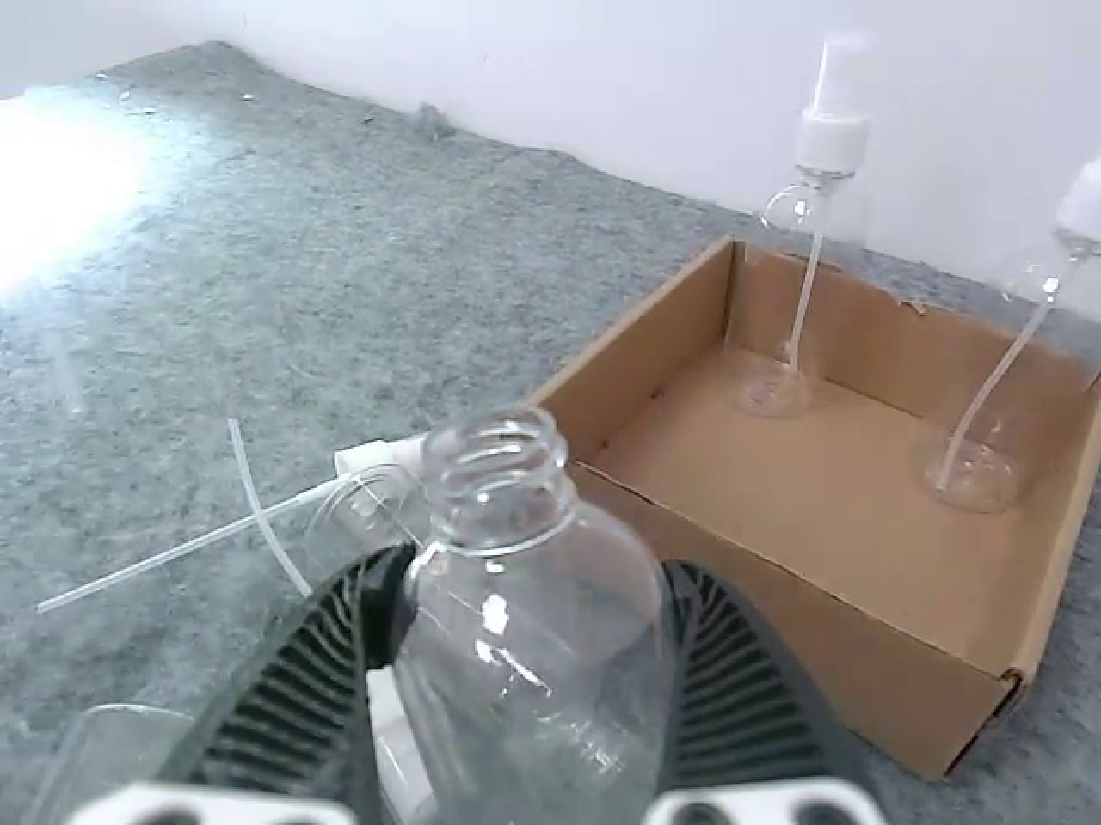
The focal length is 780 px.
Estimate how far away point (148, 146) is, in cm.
48.7
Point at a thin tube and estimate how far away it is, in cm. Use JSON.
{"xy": [296, 576], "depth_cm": 25.9}
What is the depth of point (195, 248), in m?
0.406
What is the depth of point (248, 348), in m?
0.348
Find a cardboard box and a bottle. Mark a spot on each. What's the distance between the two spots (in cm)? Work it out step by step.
Cardboard box: at (916, 602), depth ≈ 25.4 cm
Bottle: at (534, 626), depth ≈ 10.9 cm
Gap across the image ≈ 12.6 cm
Depth gap = 25.4 - 10.9 = 14.5 cm
Distance = √(gap across the image² + depth gap²) = √(12.6² + 14.5²) = 19.2 cm
